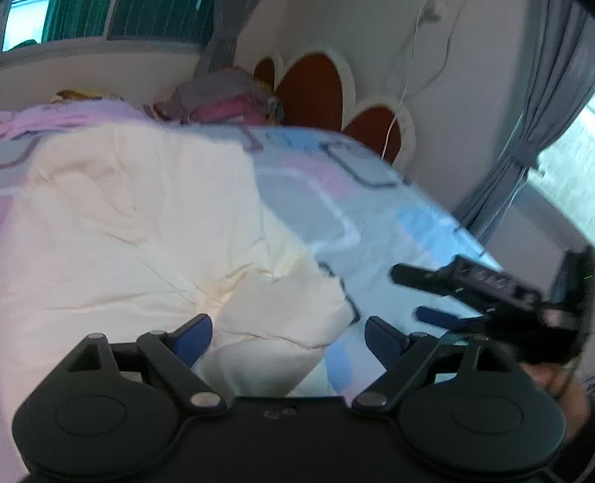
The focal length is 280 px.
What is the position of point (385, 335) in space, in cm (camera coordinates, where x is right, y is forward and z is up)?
(3.8, 11.2, -4.0)

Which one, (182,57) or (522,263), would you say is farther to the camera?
(182,57)

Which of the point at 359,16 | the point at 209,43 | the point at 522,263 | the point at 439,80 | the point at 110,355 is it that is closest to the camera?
the point at 110,355

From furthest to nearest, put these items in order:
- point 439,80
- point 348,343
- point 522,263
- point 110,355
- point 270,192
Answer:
point 439,80 → point 522,263 → point 270,192 → point 348,343 → point 110,355

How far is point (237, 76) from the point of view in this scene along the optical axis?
1.57m

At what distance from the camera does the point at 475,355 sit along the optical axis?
73 millimetres

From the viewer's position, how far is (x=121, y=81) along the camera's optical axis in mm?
1435

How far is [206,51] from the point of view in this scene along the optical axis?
164.0 cm

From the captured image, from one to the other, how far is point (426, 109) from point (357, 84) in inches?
17.11

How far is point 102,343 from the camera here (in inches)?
3.00

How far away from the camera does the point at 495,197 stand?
30.76 inches

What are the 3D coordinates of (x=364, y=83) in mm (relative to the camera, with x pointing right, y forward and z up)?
(353, 1302, 838)

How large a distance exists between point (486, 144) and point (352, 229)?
0.85m

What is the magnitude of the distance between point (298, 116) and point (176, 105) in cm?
76.7

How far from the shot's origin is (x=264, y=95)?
1507 millimetres

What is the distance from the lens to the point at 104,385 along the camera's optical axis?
0.05 m

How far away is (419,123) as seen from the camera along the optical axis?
1123 mm

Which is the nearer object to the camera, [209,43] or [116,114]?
[116,114]

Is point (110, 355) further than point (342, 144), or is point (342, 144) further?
point (342, 144)

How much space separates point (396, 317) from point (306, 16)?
206.7 cm

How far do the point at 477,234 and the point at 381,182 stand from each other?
411 millimetres

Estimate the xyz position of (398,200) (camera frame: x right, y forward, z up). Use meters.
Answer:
(0.273, 0.724, 0.111)

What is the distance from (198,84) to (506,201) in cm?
177.3
